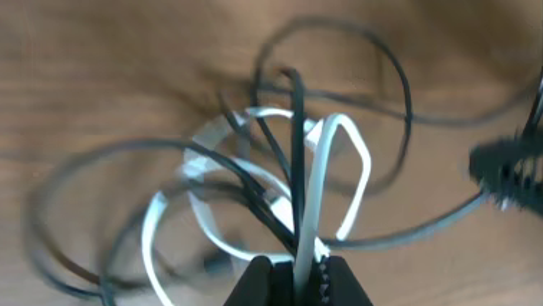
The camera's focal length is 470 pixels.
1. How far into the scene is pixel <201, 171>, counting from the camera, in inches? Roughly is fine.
13 in
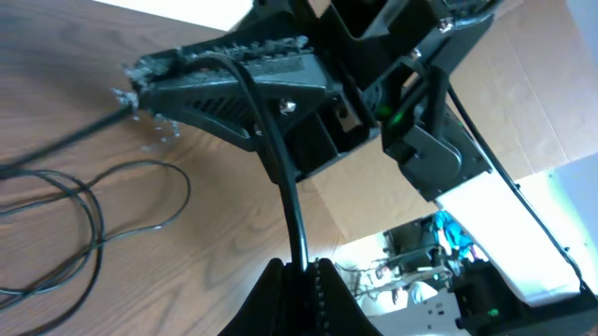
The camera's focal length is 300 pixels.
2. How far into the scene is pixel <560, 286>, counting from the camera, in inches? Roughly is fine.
11 in
